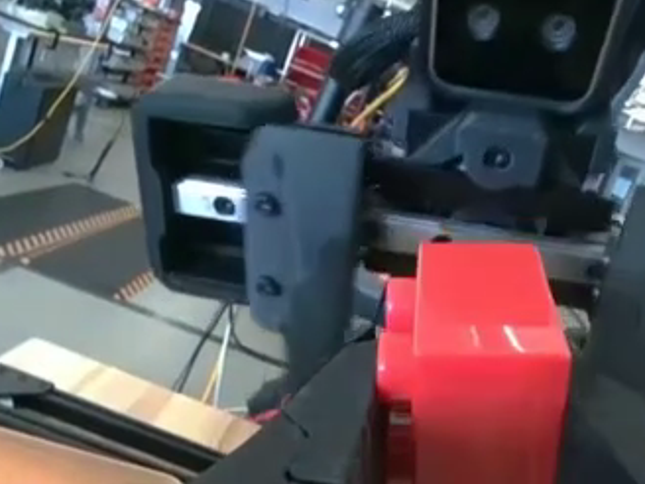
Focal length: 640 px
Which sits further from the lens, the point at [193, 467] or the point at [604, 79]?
the point at [193, 467]
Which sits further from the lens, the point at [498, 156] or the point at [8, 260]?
the point at [8, 260]
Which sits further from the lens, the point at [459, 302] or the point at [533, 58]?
the point at [533, 58]
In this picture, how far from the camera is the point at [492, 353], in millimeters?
76 millimetres
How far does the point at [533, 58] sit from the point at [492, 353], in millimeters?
102 millimetres
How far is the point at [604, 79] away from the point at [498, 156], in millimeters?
32 millimetres
